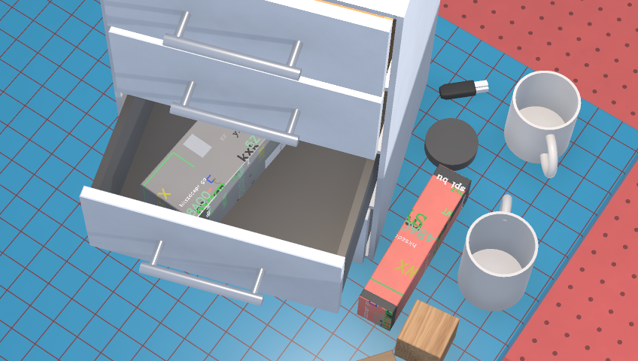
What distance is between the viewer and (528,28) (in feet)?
9.933

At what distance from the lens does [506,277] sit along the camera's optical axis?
176.4 centimetres

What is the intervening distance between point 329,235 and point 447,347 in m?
0.175

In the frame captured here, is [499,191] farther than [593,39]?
No

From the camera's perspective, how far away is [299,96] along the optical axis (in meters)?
1.578

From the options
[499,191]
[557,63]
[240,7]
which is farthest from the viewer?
[557,63]

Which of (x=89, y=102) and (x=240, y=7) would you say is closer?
(x=240, y=7)

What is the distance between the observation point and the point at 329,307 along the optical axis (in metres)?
1.691

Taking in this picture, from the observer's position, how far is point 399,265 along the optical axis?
1.811 metres

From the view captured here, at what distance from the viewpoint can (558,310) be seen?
278.6 cm

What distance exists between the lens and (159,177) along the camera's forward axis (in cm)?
168.9

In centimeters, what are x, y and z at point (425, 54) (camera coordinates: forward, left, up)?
(181.8, -11.1, 13.2)

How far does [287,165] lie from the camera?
1.772 m

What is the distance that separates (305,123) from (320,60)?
0.119 metres

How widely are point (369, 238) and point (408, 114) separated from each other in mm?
149

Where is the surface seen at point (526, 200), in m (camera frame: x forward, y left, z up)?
(1.904, -0.227, -0.022)

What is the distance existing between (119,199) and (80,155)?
0.300 metres
